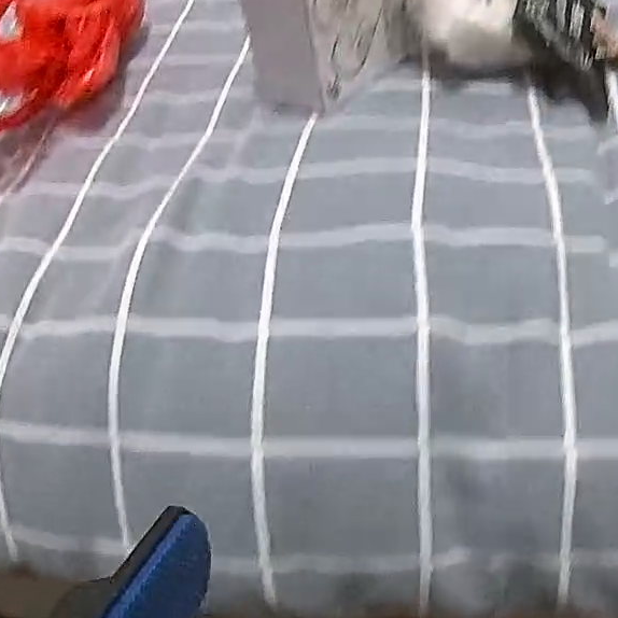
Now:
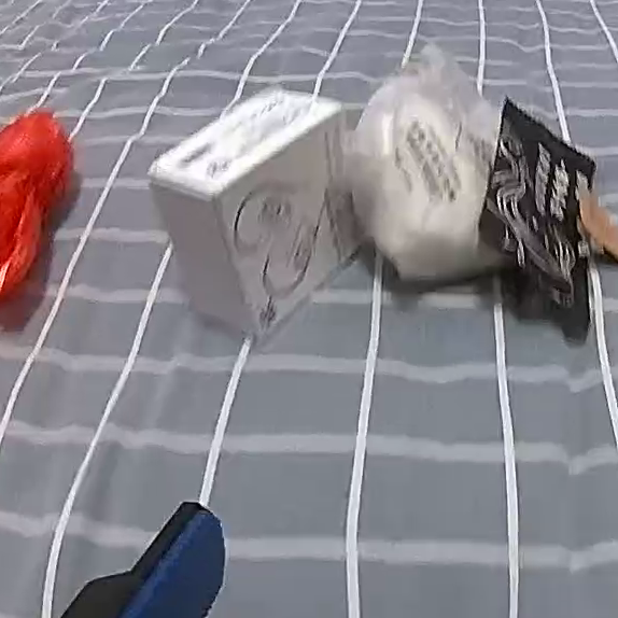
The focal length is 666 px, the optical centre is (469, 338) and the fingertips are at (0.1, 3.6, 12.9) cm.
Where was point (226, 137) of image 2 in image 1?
out of view
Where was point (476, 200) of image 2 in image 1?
[508, 7]
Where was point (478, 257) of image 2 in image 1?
[512, 50]
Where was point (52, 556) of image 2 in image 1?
[133, 264]
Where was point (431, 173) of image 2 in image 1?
out of view
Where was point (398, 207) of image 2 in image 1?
[445, 2]
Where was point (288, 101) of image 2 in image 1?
out of view
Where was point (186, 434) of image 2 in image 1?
[264, 169]
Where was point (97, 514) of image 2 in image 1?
[180, 225]
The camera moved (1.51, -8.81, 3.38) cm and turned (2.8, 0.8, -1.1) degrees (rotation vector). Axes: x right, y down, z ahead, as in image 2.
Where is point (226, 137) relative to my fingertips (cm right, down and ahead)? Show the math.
Match in image 1: out of view, so can't triangulate
Depth by eye ≈ 22.5 cm
Right of the camera ≈ -8.9 cm
Down from the camera ≈ -7.4 cm
From the fingertips = (right, down, depth) - fingertips = (-8.9, -7.4, 22.5) - (0.1, 3.6, 12.9) = (-9.0, -11.0, 9.6) cm
Would closing now pinch that exact spot? no
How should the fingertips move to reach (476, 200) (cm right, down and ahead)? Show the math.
Match in image 1: (508, 7)
Lens distortion: too large to triangulate
Depth by eye ≈ 26.2 cm
Right of the camera = (x - centre x) * depth / focal length = (476 - 469) * 26.2 / 666 = 0.3 cm
Down from the camera = (y - centre y) * depth / focal length = (200 - 338) * 26.2 / 666 = -5.4 cm
From the fingertips = (right, down, depth) - fingertips = (0.3, -5.4, 26.2) - (0.1, 3.6, 12.9) = (0.2, -9.0, 13.3) cm
Would closing now pinch that exact spot? no
